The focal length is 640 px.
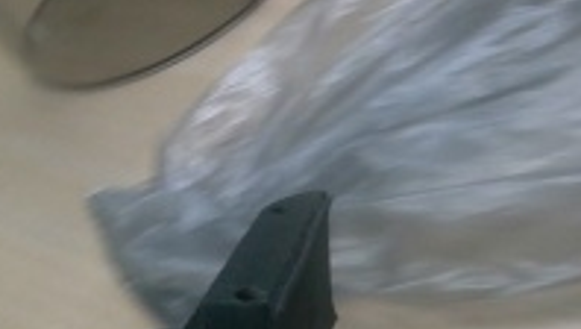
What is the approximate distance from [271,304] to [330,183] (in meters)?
0.116

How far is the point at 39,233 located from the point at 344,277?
11.5cm

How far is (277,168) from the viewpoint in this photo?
199 millimetres

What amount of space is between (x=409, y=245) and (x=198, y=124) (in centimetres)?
9.9

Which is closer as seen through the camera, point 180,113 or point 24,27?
point 180,113

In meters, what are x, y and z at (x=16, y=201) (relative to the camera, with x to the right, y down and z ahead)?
(-0.094, 0.013, 0.246)

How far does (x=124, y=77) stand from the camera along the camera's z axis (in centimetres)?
27.0

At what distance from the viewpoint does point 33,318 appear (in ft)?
0.664

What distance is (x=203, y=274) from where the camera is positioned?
7.13 inches

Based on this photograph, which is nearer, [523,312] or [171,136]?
[523,312]

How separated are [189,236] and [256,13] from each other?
0.347 feet

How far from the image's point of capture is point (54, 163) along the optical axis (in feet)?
0.826

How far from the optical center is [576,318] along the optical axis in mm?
128

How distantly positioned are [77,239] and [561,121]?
15.4cm

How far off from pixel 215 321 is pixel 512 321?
0.284 feet

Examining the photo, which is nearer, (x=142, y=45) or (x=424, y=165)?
(x=424, y=165)

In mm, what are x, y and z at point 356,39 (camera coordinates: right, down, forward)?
(24, -43, 224)

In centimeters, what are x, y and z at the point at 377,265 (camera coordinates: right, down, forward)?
(2.2, 2.6, 16.0)

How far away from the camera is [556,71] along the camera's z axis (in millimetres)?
175

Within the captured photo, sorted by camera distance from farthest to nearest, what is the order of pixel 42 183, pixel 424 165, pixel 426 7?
pixel 42 183, pixel 426 7, pixel 424 165

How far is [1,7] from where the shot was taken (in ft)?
0.849

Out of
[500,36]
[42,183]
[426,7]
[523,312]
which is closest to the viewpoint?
[523,312]

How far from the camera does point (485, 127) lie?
0.174 meters
